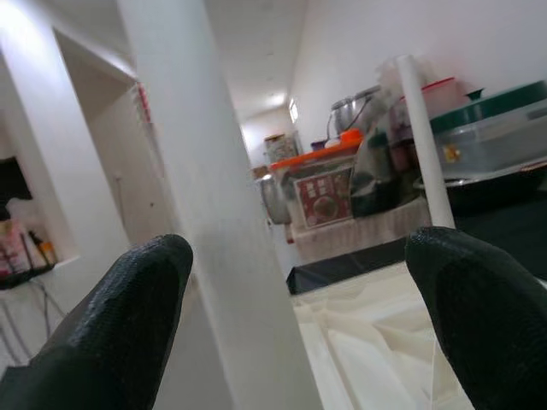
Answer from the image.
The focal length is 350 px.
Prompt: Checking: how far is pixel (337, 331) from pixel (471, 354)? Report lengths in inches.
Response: 18 in

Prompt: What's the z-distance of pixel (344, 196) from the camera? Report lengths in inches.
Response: 51 in

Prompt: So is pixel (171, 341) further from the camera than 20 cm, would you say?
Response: no

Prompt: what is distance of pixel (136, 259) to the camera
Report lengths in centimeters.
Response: 8 cm

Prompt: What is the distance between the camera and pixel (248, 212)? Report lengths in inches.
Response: 4 in

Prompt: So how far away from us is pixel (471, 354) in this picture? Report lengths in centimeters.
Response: 7 cm

